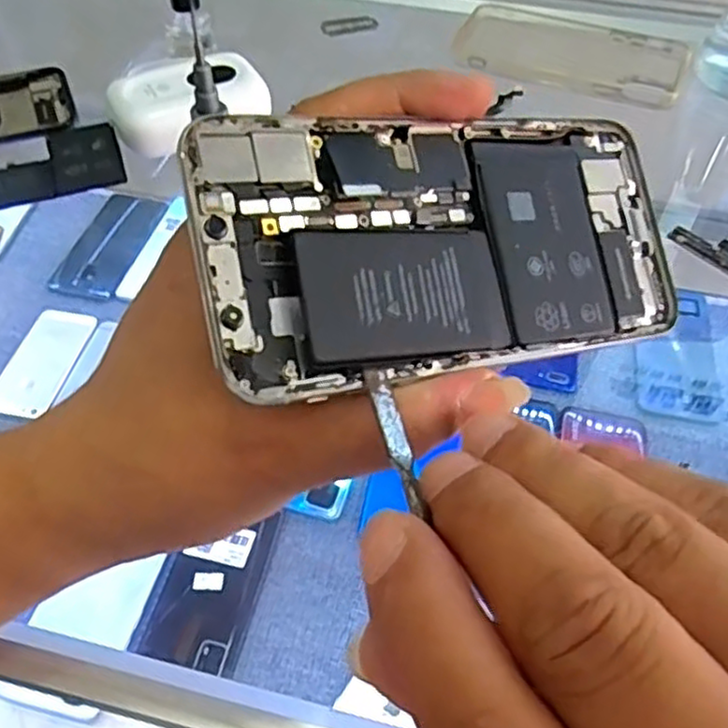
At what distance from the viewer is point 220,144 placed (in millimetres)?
166

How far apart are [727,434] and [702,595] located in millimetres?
568

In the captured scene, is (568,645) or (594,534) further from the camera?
(594,534)

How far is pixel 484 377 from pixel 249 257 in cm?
6.5

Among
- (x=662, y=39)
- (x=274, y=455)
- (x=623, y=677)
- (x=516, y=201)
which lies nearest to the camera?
(x=623, y=677)

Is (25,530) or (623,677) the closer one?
(623,677)

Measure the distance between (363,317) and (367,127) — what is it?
5.3cm

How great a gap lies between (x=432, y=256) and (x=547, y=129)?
6.2cm

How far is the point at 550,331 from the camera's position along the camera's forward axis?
0.636 ft

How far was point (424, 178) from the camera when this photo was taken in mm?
189

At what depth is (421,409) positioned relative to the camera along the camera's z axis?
0.172 metres

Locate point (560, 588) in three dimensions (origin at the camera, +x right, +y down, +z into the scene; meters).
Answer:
(0.033, 0.037, 0.115)

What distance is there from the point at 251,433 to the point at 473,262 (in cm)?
7.4

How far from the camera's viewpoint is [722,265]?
1.163 feet

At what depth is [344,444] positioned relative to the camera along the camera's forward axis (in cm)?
17.0

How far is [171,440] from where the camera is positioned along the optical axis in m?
0.176

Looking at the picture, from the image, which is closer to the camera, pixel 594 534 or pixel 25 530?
pixel 594 534

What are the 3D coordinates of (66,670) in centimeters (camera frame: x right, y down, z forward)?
(-10.1, 10.4, 23.8)

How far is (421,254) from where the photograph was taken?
0.181 metres

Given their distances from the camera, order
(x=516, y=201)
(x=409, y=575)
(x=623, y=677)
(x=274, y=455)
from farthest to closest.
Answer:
(x=516, y=201)
(x=274, y=455)
(x=409, y=575)
(x=623, y=677)

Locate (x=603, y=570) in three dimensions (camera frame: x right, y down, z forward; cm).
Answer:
(4.0, 3.5, 11.8)

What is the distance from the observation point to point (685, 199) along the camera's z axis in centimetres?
51.8
